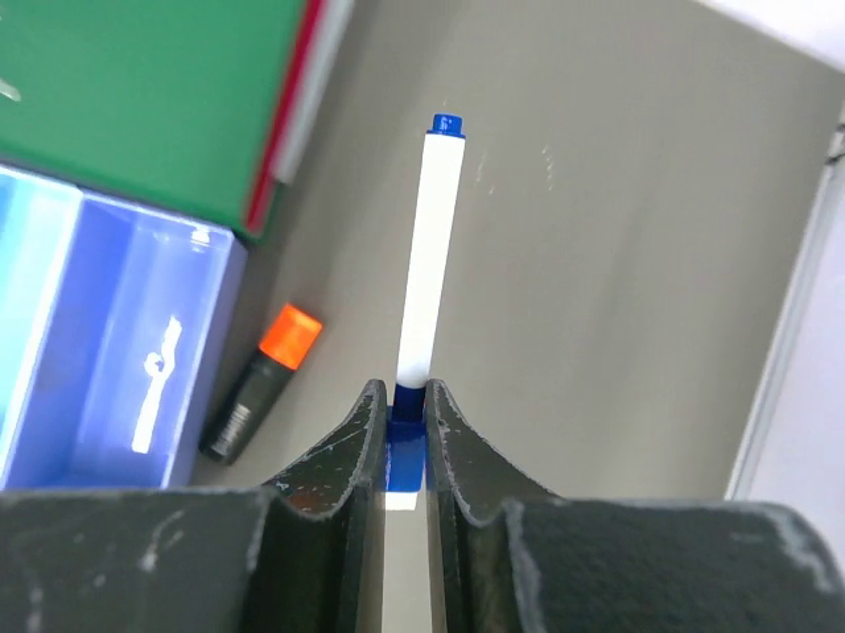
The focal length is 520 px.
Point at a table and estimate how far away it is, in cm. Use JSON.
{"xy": [594, 264], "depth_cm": 36.2}
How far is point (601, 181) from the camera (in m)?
0.36
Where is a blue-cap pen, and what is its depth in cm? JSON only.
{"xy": [429, 251], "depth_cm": 12.8}
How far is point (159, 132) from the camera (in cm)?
24.4
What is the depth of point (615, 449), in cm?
36.3
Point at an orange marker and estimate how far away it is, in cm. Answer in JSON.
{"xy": [260, 383], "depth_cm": 31.5}
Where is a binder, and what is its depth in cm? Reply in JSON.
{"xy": [145, 92], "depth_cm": 24.0}
